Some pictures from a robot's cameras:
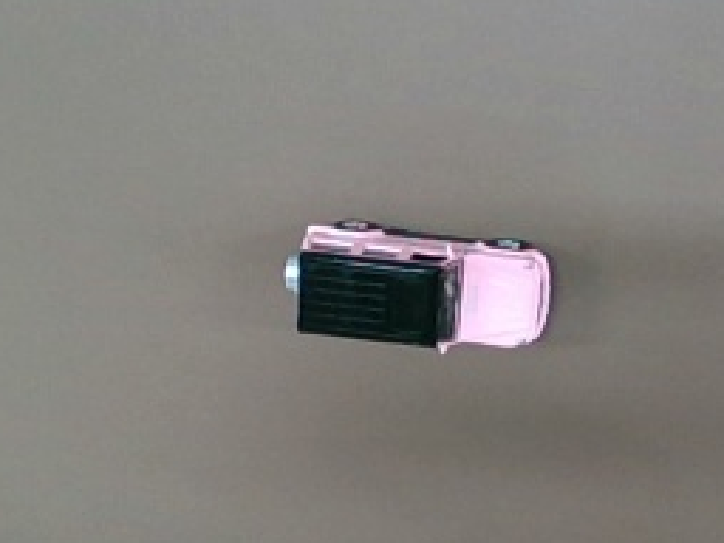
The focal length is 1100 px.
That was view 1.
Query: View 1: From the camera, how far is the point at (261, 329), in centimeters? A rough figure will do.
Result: 61 centimetres from the camera.
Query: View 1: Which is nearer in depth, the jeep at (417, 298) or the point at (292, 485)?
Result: The jeep at (417, 298), by the look of it.
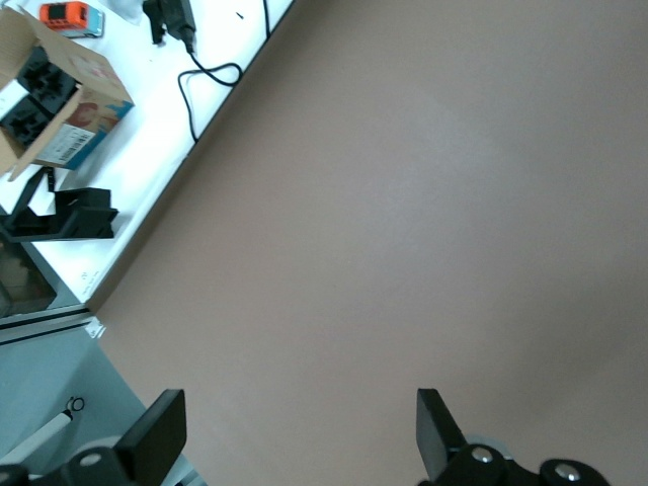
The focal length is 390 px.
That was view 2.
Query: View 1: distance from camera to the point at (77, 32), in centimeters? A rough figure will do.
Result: It's about 59 centimetres away.
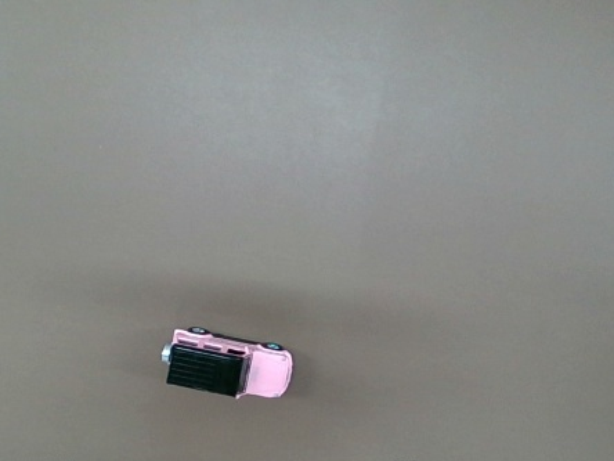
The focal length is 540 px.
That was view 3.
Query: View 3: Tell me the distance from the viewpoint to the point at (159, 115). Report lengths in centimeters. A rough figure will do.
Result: The point at (159, 115) sits about 54 centimetres away.
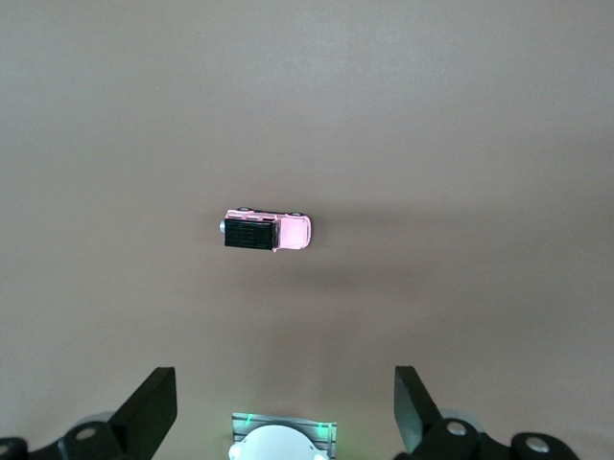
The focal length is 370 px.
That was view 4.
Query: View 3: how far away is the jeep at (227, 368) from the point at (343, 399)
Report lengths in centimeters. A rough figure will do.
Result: roughly 14 centimetres
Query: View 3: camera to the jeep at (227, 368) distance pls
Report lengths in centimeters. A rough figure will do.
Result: The jeep at (227, 368) sits about 51 centimetres away.
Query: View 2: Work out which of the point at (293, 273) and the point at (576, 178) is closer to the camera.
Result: the point at (576, 178)
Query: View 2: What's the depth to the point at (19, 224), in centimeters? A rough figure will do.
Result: Somewhere near 71 centimetres.
